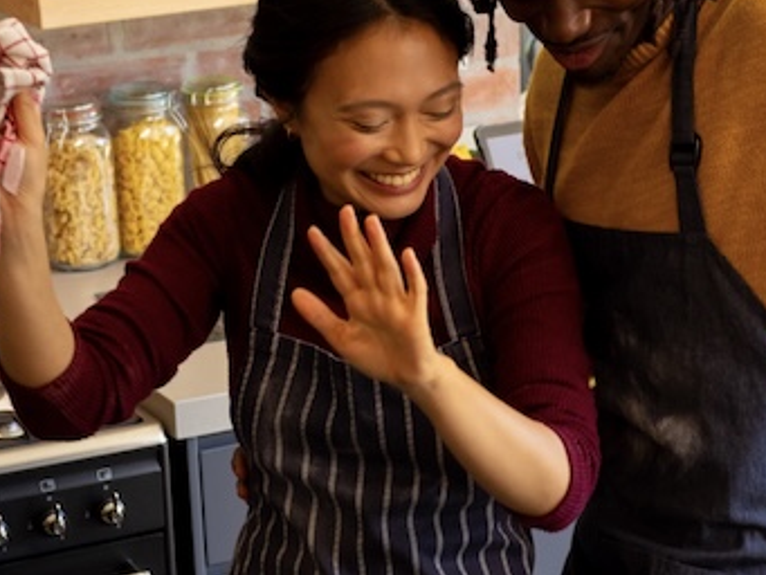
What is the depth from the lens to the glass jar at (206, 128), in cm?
330.9
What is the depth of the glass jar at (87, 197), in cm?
322.1
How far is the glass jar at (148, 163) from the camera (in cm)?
326.0
